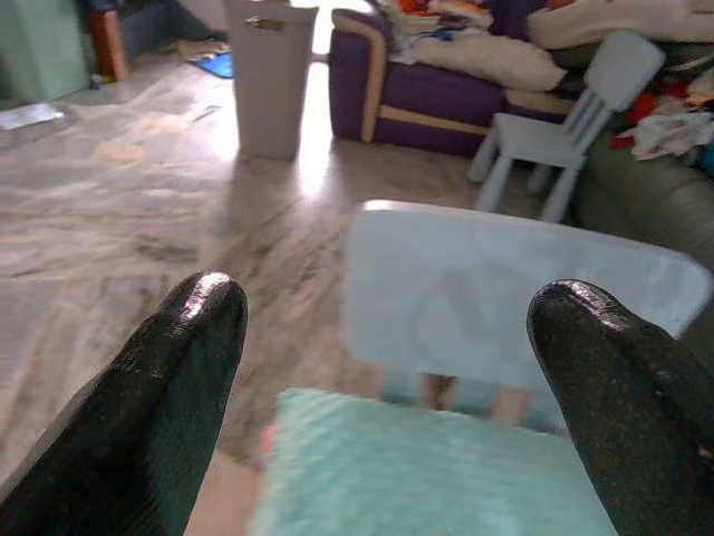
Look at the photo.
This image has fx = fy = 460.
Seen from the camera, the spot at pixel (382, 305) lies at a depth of 477 mm.
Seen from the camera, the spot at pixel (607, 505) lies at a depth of 76 mm.
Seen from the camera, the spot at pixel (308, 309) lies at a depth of 1211 mm.
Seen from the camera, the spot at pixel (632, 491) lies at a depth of 69 mm.
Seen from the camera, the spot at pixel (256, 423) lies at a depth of 950 mm.
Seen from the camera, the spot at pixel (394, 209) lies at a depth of 440 mm.
